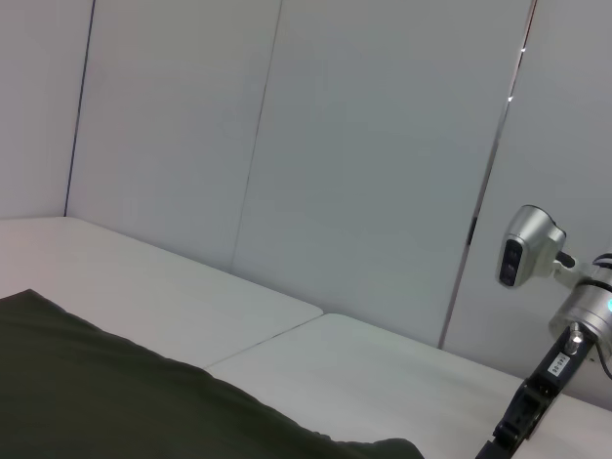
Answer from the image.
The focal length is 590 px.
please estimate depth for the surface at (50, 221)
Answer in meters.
From the viewpoint of this photo, the surface at (50, 221) is 1.042 meters away.
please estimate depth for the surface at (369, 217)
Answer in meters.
From the viewpoint of this photo, the surface at (369, 217) is 0.869 meters away.
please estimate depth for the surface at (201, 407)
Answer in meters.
From the viewpoint of this photo, the surface at (201, 407) is 0.519 meters away.
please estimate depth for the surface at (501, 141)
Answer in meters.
From the viewpoint of this photo, the surface at (501, 141) is 0.784 meters away.
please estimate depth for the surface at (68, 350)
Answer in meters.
From the viewpoint of this photo, the surface at (68, 350) is 0.572 meters away.
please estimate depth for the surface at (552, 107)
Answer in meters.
From the viewpoint of this photo, the surface at (552, 107) is 0.756 meters away.
